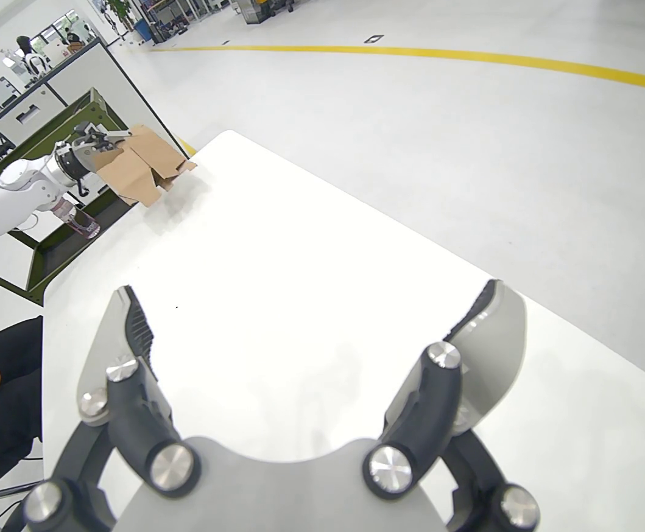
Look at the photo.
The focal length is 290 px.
the spot at (570, 288) depth from viewpoint	0.828 m
the spot at (253, 287) observed depth	0.400 m
the spot at (455, 42) z-depth	1.752 m
the spot at (531, 101) distance from the spot at (455, 41)	0.825 m
the spot at (531, 101) depth from viewpoint	1.273 m
camera distance difference the spot at (455, 41) vs the spot at (201, 324)	1.355 m
the spot at (330, 337) camera distance	0.325 m
line length the spot at (330, 337) to the spot at (201, 324)	0.192 m
